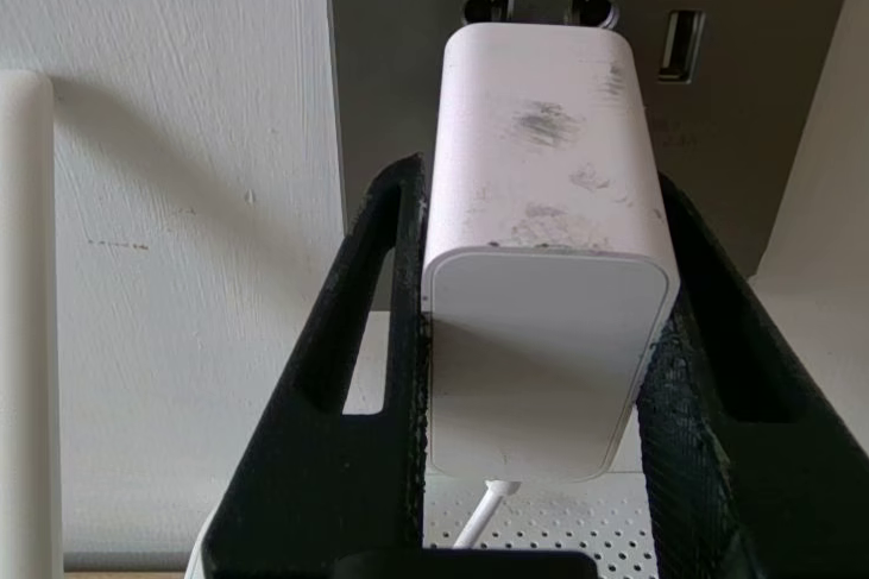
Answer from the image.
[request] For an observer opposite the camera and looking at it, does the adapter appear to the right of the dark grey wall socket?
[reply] Yes
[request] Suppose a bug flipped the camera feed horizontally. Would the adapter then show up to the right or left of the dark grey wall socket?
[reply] Right
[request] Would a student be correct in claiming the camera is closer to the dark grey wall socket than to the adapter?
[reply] No
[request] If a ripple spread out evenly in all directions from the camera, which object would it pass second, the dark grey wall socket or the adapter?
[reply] The dark grey wall socket
